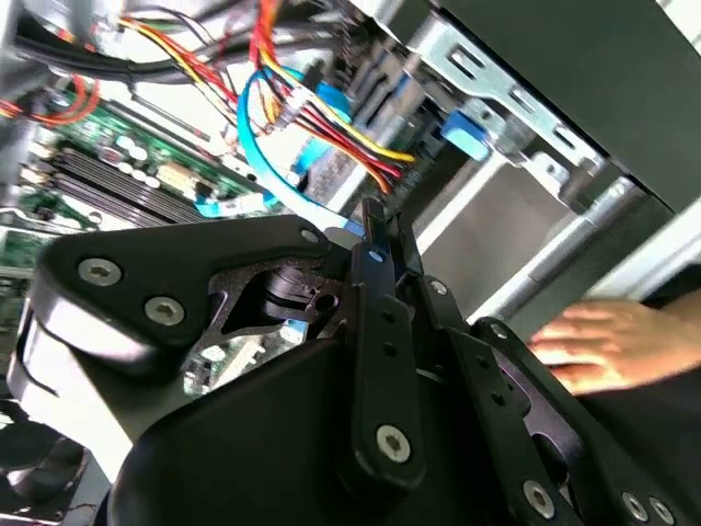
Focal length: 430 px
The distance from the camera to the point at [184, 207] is 30.5 centimetres.
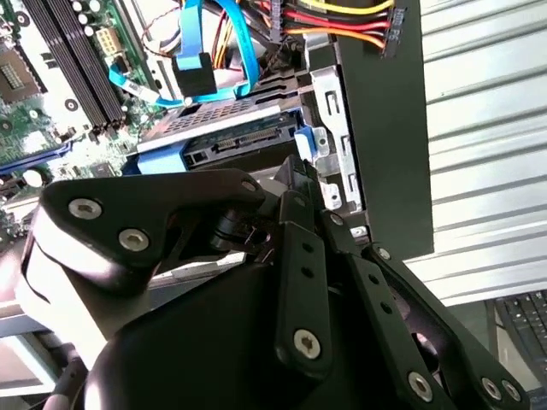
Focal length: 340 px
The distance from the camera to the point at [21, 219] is 38.4 centimetres.
